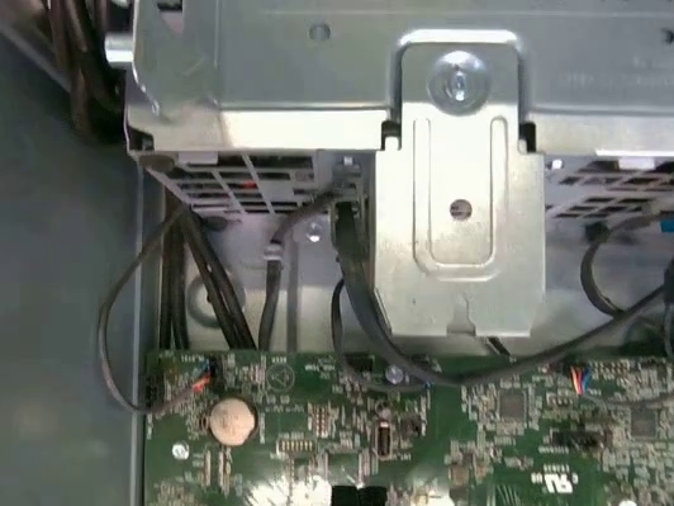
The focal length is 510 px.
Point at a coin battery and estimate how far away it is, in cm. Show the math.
Position in the image: (231, 420)
Edge pixels: (215, 404), (248, 438)
Span in the image = sqrt((248 - 215)**2 + (438 - 404)**2) = 47 px
Actual span ~ 2.0 cm
Depth = focal length * actual span / span in the image = 510 * 2.0 / 47 = 21.7 cm
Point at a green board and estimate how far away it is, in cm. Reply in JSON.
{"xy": [502, 417], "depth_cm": 22.0}
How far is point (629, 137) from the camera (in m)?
0.14
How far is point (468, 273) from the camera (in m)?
0.14
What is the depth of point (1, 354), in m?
0.13
